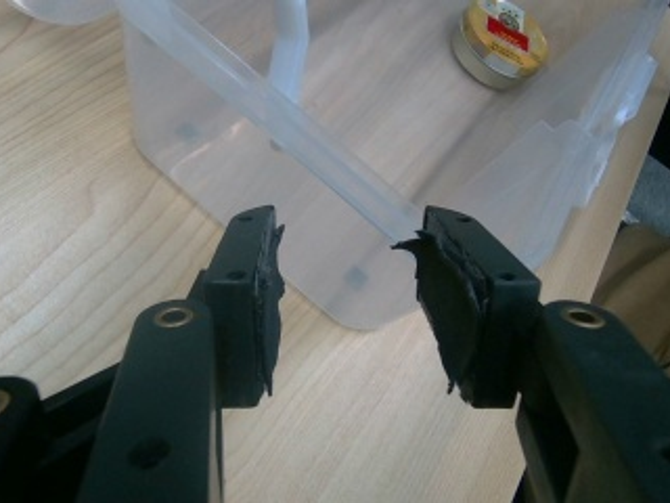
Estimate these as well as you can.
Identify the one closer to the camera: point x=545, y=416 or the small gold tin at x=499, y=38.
point x=545, y=416
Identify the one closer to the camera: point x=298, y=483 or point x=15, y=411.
point x=15, y=411
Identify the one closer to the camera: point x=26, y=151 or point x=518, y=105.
point x=26, y=151
